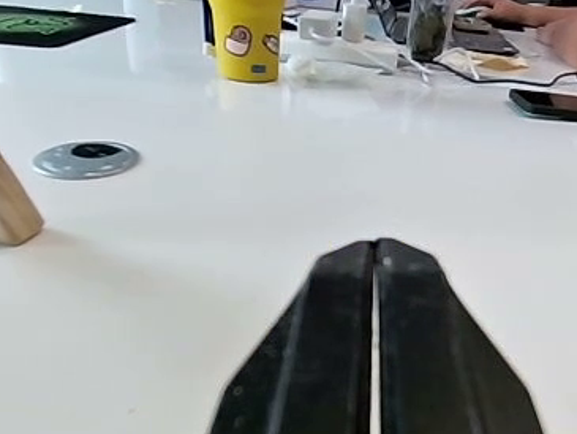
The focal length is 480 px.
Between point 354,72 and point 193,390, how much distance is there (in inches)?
20.43

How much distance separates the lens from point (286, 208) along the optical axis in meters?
0.287

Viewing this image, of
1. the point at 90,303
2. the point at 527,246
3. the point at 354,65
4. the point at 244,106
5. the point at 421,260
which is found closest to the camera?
the point at 421,260

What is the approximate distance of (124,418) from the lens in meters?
0.154

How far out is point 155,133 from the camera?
0.390m

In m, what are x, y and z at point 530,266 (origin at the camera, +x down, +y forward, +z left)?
(0.026, 0.236, -0.127)

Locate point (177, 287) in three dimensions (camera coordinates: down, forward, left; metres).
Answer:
(0.031, 0.215, 0.047)

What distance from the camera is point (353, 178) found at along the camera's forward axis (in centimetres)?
32.9

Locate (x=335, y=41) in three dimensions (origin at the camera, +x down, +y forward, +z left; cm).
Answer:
(-23.2, 64.7, -6.5)

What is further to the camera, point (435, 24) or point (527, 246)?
point (435, 24)

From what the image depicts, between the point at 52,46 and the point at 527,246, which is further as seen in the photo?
the point at 52,46

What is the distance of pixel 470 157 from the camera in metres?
0.374

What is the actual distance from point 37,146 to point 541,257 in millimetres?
331

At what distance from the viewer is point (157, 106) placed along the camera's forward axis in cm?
45.4

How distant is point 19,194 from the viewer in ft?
0.777

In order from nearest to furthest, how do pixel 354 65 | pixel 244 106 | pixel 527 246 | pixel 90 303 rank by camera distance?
pixel 90 303
pixel 527 246
pixel 244 106
pixel 354 65

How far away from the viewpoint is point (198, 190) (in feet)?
0.995

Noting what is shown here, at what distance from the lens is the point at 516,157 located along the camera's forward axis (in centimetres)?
37.8

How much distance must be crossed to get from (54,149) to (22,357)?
0.194m

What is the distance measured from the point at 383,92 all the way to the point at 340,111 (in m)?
0.109

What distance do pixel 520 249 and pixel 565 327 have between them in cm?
6.5

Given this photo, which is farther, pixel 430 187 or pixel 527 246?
pixel 430 187

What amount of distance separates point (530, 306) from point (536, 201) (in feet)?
0.410
